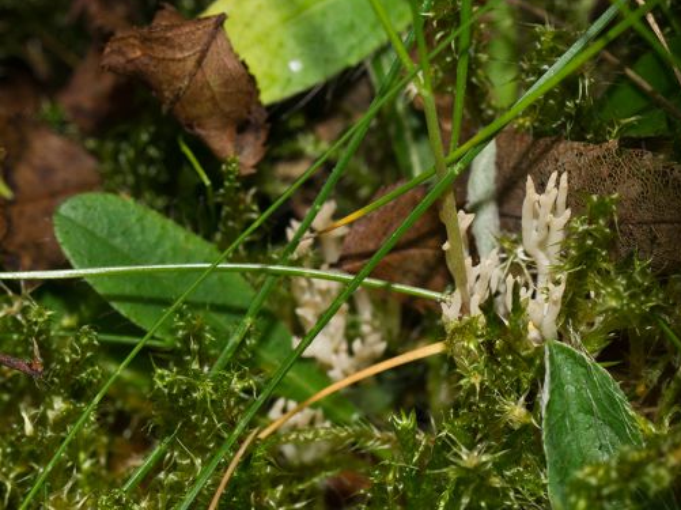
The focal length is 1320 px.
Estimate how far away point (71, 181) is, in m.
0.25
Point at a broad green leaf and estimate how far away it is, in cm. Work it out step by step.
Pixel: (158, 291)
Endpoints: (63, 204), (351, 411)
Size in pixels = √((351 − 63)² + (411 − 204)²) = 355 px
True size ≈ 5.8 cm
Depth = focal length × true size ÷ size in pixels = 1320 × 5.8 ÷ 355 = 21.6 cm
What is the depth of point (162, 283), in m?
0.21
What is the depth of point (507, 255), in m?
0.20
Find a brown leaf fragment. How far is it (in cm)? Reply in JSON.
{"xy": [643, 199], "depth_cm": 19.2}
